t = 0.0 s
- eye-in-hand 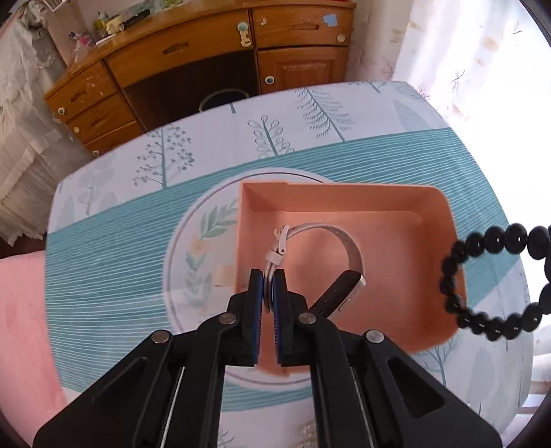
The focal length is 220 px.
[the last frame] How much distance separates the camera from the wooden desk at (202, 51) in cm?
Estimated at 51 cm.
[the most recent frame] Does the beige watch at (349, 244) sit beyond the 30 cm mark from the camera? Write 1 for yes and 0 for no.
0
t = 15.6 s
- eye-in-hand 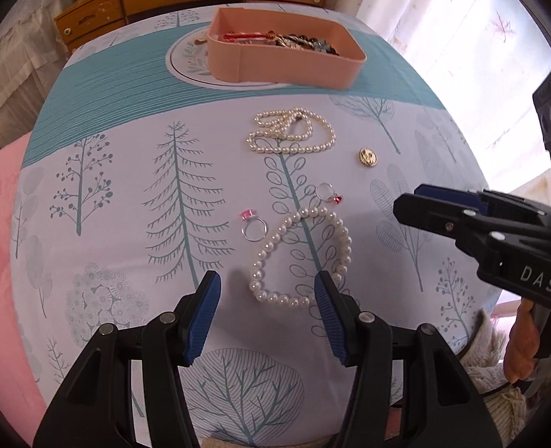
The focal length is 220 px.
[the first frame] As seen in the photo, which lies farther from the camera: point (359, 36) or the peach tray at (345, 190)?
Looks like point (359, 36).
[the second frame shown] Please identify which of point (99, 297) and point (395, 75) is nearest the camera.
Pretty sure it's point (99, 297).
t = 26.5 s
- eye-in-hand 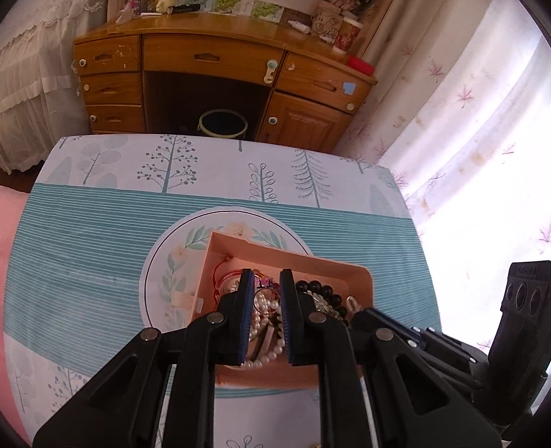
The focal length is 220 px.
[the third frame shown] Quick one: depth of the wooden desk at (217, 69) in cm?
The camera is 59 cm from the wooden desk at (217, 69).
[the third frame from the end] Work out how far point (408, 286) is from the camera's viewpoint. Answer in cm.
About 17 cm.
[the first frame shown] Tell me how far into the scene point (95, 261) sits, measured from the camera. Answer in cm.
About 19 cm.
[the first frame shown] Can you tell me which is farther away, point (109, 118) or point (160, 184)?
Point (109, 118) is the farther one.
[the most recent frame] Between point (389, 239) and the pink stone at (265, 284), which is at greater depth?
Point (389, 239) is more distant.
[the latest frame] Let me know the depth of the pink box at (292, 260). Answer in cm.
It's about 22 cm away.
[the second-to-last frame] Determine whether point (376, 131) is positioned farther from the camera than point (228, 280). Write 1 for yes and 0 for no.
1
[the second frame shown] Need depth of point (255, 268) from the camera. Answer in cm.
15 cm, roughly.
